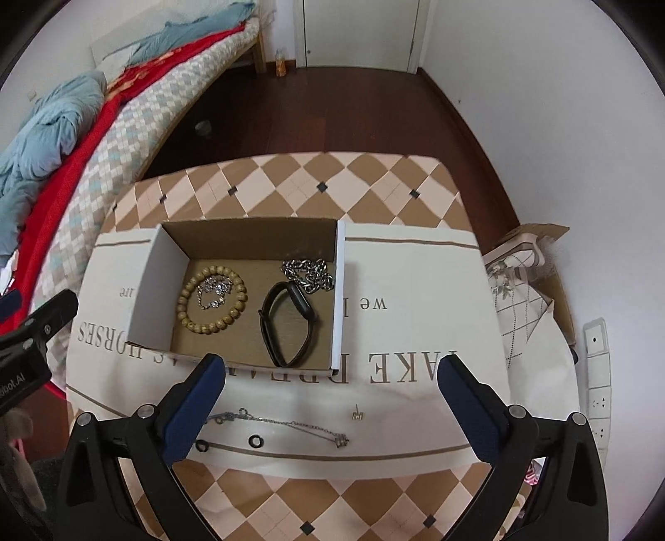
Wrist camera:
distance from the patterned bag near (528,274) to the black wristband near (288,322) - 0.704 m
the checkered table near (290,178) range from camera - 0.316 m
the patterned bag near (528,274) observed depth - 0.580 m
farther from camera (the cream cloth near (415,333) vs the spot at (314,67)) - the spot at (314,67)
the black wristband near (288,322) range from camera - 0.238 m
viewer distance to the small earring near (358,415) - 0.207 m
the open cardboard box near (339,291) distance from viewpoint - 0.179 m
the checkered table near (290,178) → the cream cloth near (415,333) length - 0.243 m
